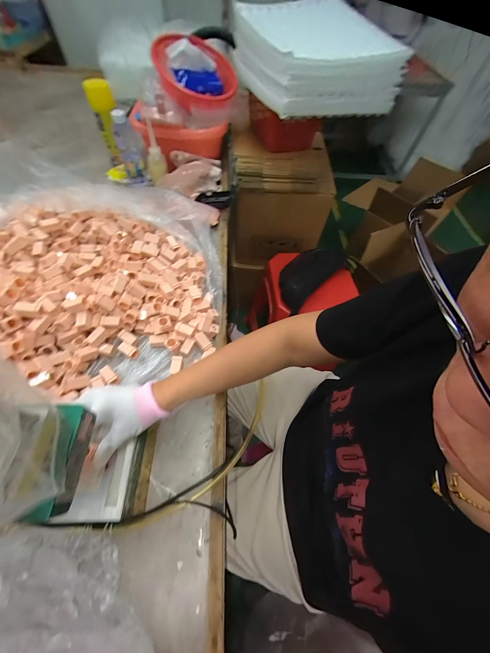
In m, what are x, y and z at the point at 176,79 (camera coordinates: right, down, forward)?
(-0.181, -0.648, 0.645)

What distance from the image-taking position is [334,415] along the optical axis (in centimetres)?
31.3

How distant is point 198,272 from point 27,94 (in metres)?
1.440

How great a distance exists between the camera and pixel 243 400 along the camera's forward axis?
0.539 metres

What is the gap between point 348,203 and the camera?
1406 mm

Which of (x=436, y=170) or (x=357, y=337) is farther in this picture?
(x=436, y=170)

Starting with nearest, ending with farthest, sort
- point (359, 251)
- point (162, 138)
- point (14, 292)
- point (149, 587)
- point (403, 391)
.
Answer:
point (403, 391) < point (149, 587) < point (14, 292) < point (162, 138) < point (359, 251)

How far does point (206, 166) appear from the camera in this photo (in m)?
0.688

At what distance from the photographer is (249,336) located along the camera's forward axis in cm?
39.9

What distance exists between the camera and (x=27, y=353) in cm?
41.3

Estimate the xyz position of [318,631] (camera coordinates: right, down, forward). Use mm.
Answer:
(139, 577, 464)

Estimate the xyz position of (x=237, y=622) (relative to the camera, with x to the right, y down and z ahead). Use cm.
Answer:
(-1.9, 73.7, 60.9)

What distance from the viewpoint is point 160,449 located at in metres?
0.403

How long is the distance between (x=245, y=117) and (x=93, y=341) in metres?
0.825

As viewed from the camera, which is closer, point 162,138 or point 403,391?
point 403,391

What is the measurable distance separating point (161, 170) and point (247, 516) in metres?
0.868

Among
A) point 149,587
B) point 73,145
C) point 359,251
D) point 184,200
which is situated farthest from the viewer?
point 359,251

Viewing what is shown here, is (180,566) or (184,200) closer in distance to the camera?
(180,566)

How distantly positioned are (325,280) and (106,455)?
0.724 meters

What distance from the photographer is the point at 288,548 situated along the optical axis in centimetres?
39.4

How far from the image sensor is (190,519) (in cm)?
35.7

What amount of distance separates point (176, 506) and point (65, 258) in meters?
0.511

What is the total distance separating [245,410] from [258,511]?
0.181 metres
